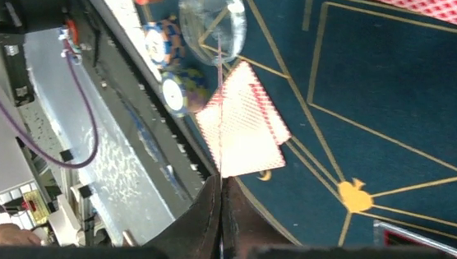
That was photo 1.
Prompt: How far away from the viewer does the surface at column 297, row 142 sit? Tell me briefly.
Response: Depth: 236 millimeters.

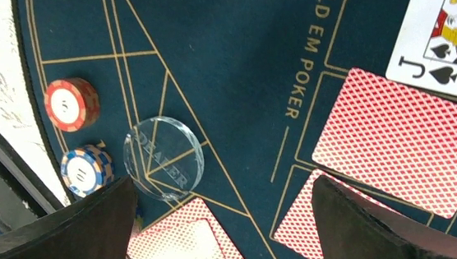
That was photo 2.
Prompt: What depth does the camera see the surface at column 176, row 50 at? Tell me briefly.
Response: 244 millimeters.

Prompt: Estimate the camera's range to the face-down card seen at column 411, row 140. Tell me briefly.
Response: Around 206 millimeters.

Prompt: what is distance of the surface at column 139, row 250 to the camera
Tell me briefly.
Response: About 298 millimeters from the camera.

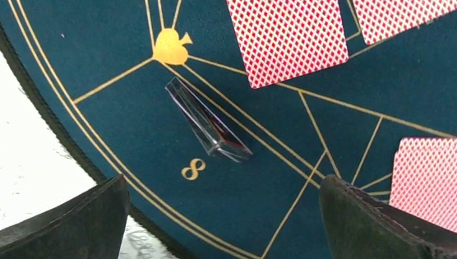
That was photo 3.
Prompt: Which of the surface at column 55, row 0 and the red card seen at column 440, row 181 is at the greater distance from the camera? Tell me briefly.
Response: Farther: the red card seen at column 440, row 181

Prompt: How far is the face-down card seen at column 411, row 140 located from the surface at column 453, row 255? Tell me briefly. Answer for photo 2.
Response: Looks like 156 millimeters.

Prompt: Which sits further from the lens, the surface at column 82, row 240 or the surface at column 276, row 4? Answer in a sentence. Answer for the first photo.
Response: It would be the surface at column 82, row 240.

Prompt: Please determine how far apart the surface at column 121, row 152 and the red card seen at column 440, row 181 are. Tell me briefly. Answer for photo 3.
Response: Somewhere around 220 millimeters.

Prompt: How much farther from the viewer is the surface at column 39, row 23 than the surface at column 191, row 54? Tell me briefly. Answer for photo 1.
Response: Roughly 174 millimeters farther from the camera.

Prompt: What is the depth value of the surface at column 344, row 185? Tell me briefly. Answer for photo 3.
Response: 125 millimeters.

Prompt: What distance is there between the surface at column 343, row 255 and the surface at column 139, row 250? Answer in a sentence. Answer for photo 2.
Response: The distance is about 229 millimeters.

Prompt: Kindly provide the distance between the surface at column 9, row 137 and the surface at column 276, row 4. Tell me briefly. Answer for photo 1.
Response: Looks like 2549 millimeters.

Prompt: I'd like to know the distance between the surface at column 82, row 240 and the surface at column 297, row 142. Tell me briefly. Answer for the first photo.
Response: 950 millimeters

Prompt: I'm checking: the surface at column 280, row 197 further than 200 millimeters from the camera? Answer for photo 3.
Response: yes

